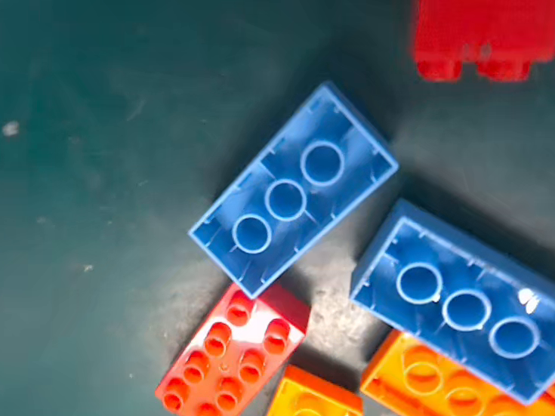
From where the picture was taken, the point at (279,78) is about 176 millimeters away.
The camera's distance to the point at (294,381) comes out to 189 millimeters.
In the real scene, the point at (525,13) and the point at (279,78) are separated by 69 millimeters, point to point.
Between the point at (322,336) and the point at (525,13), the one more in the foreground is the point at (525,13).
